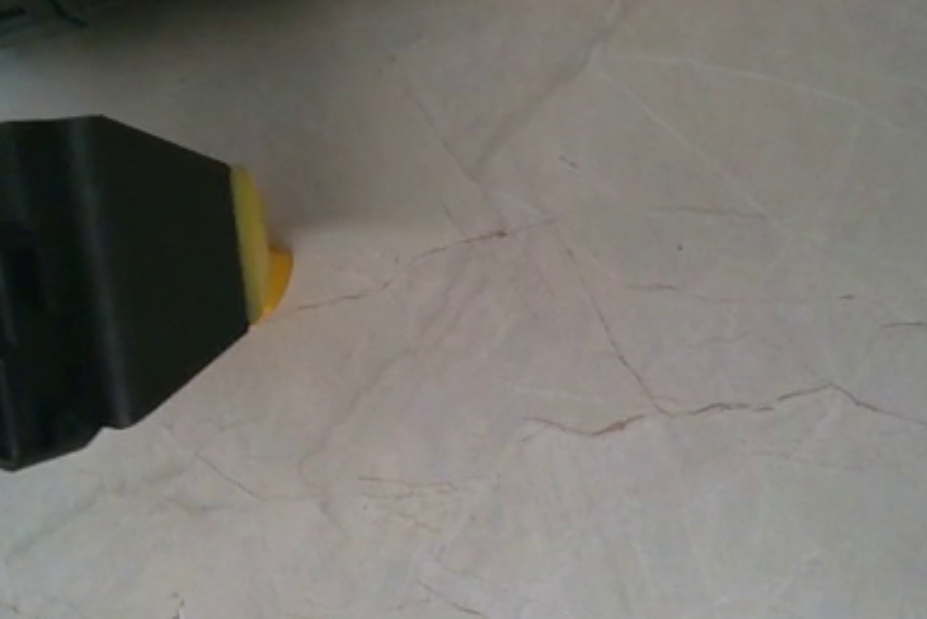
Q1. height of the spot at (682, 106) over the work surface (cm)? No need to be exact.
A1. 0

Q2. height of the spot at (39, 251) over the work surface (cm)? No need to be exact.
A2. 10

